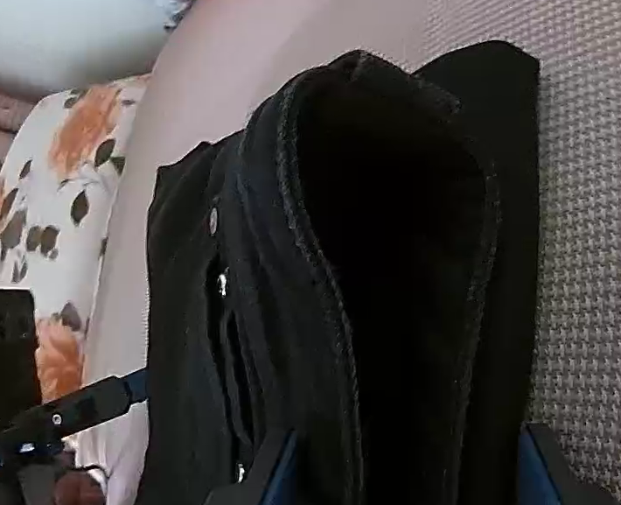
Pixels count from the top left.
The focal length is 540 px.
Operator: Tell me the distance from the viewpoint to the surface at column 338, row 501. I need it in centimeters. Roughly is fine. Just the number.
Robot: 10
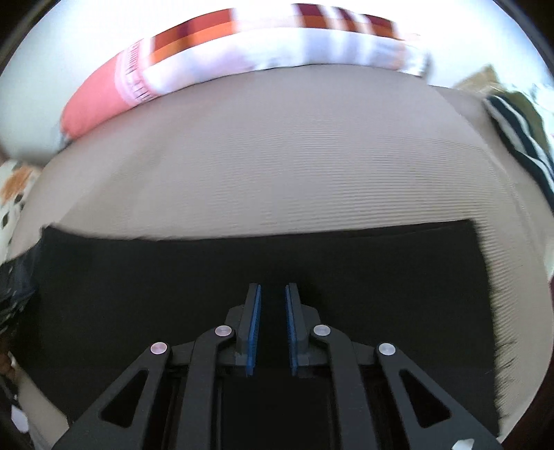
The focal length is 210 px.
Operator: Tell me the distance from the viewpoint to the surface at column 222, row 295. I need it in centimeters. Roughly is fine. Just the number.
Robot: 13
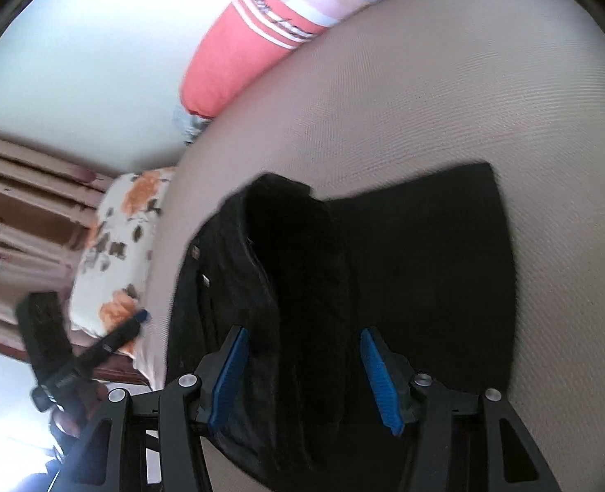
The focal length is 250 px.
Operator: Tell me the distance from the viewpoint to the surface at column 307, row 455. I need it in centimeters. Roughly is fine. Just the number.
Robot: 11
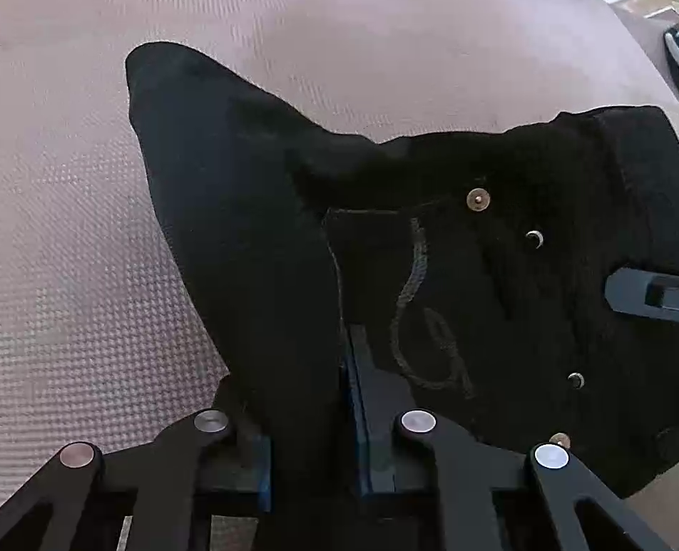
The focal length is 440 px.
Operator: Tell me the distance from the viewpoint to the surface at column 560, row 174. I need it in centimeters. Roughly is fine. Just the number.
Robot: 17
